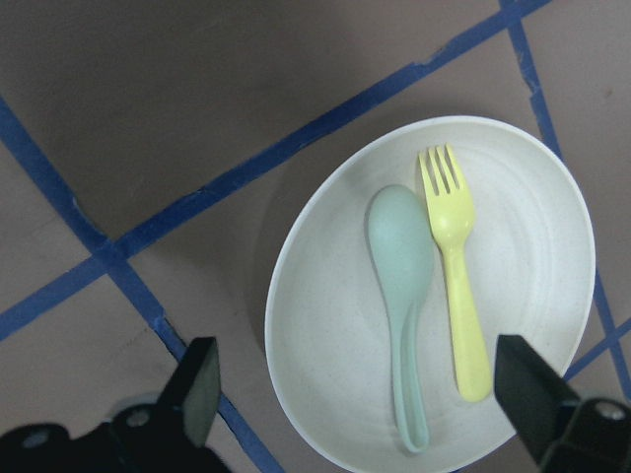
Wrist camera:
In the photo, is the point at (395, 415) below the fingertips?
Yes.

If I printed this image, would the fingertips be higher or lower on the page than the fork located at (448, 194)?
The fingertips are lower in the image.

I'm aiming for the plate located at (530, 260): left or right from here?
Right, I think.

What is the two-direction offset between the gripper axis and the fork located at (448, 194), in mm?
Move 51 mm to the right and 42 mm up.

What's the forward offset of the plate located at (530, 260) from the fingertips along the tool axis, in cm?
12.8 cm along the approach axis.

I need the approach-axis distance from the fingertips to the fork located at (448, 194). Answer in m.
0.091 m in the pointing direction.

